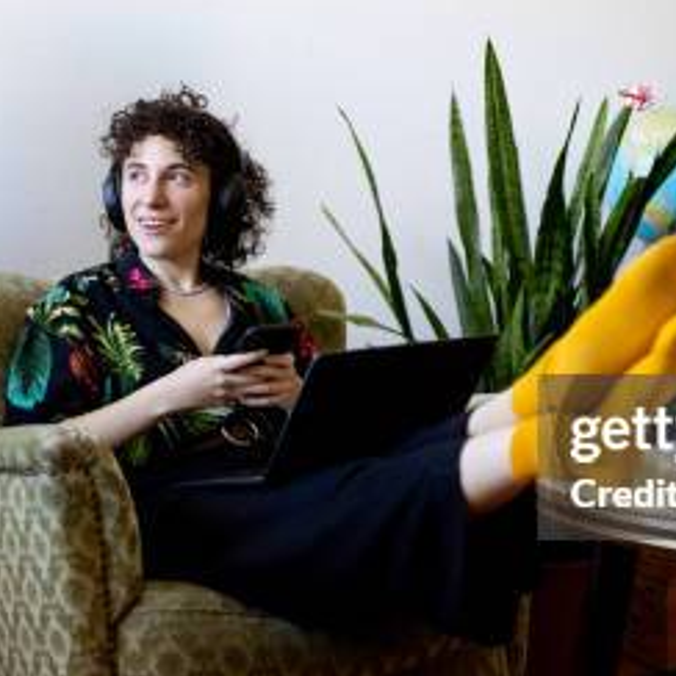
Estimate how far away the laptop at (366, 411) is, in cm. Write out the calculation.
Edge pixels: (201, 483), (494, 345)
Physical span ≈ 39.5 cm
Span in pixels = √((494 − 201)² + (483 − 345)²) = 324 px
Focal length ≈ 1490 px
Depth = focal length × physical span ÷ span in pixels = 1490 × 39.5 ÷ 324 = 181.7 cm
